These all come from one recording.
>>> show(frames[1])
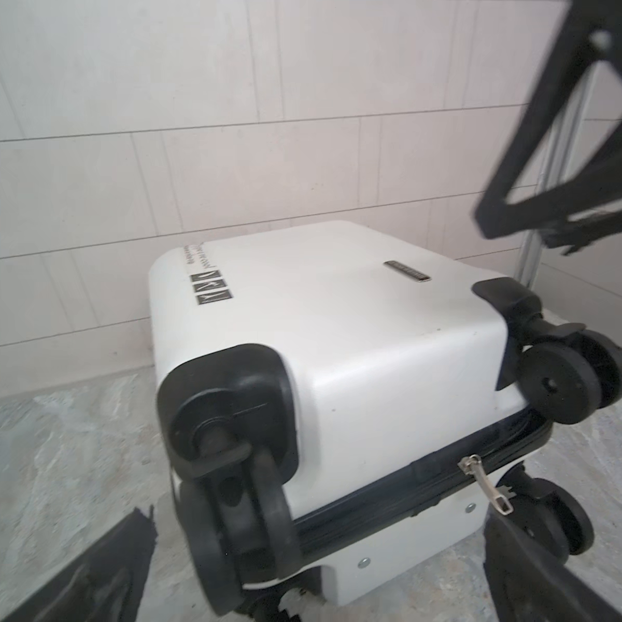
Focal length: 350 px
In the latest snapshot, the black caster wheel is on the right.
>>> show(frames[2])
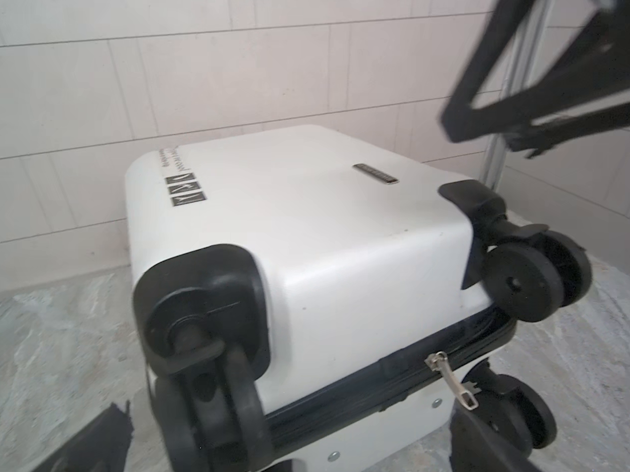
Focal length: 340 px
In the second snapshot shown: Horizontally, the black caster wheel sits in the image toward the right.
